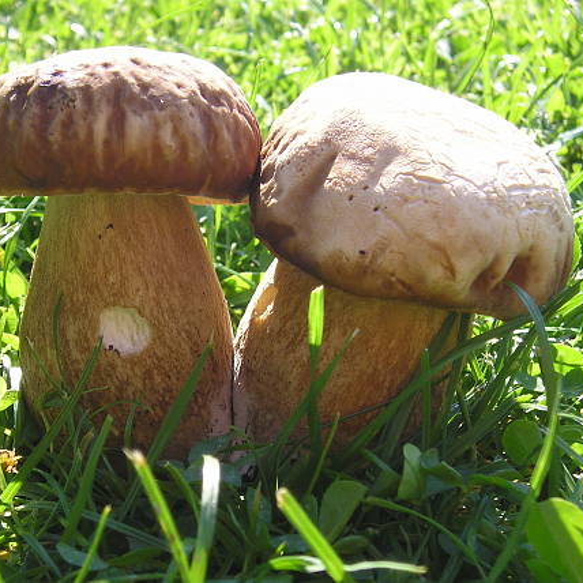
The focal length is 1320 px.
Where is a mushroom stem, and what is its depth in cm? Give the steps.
Position in the image: (130, 313)
Endpoints: (81, 196), (184, 452)
Span in pixels = sqrt((184 - 81)^2 + (452 - 196)^2) = 276 px
Physical span ≈ 9.4 cm
Depth = focal length * physical span / span in pixels = 1320 * 9.4 / 276 = 45.0 cm
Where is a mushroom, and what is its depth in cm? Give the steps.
Position in the image: (119, 222)
Endpoints: (86, 51), (168, 451)
Span in pixels = sqrt((168 - 86)^2 + (451 - 51)^2) = 408 px
Physical span ≈ 13.2 cm
Depth = focal length * physical span / span in pixels = 1320 * 13.2 / 408 = 42.7 cm
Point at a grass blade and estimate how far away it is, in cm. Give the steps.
Position in the image: (86, 482)
Endpoints: (66, 542), (108, 417)
Span in pixels = sqrt((108 - 66)^2 + (542 - 417)^2) = 132 px
Physical span ≈ 3.8 cm
Depth = focal length * physical span / span in pixels = 1320 * 3.8 / 132 = 38.0 cm
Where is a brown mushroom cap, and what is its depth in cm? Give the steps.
Position in the image: (413, 198)
Endpoints: (263, 149), (571, 249)
Span in pixels = sqrt((571 - 263)^2 + (249 - 149)^2) = 324 px
Physical span ≈ 9.9 cm
Depth = focal length * physical span / span in pixels = 1320 * 9.9 / 324 = 40.3 cm
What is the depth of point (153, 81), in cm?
40.8
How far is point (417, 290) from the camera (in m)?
0.397
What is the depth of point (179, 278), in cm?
45.7
